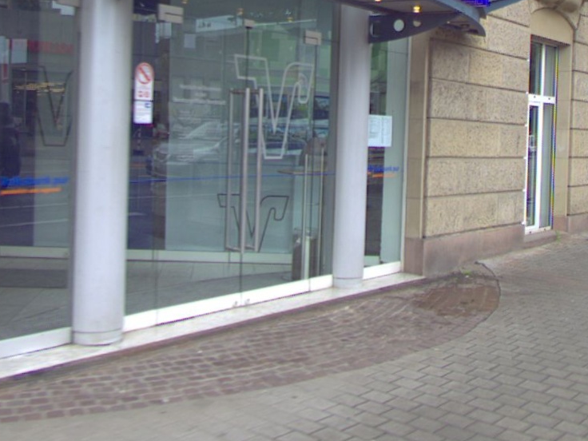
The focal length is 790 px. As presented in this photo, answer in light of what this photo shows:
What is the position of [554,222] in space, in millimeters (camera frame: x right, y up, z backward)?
(3588, -7, -11112)

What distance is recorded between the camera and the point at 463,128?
8.38 metres

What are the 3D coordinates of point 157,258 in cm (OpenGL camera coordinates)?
(-142, -37, -829)

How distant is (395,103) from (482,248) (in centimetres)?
195

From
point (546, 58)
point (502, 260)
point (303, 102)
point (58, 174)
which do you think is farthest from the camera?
point (546, 58)

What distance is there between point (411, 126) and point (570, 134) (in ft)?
12.8

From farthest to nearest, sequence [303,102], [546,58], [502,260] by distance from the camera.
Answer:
[546,58], [502,260], [303,102]

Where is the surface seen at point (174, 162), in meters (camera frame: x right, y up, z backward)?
(-1.27, 0.60, -8.46)

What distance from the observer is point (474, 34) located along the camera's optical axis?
8390 mm

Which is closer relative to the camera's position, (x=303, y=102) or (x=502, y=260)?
(x=303, y=102)

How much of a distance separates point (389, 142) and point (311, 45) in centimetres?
125

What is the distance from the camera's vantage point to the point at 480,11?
25.2ft

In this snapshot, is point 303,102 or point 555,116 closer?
point 303,102

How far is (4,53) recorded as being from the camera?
8.11 metres

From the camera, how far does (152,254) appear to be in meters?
8.31

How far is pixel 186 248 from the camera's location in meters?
8.33

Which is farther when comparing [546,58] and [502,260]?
[546,58]

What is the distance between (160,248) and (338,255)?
2.52 meters

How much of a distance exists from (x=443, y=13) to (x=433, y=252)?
2443mm

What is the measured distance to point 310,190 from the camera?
8.50 metres

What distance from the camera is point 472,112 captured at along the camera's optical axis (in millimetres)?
8494

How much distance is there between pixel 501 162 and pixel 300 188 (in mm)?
2400

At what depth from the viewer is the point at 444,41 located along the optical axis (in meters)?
7.96
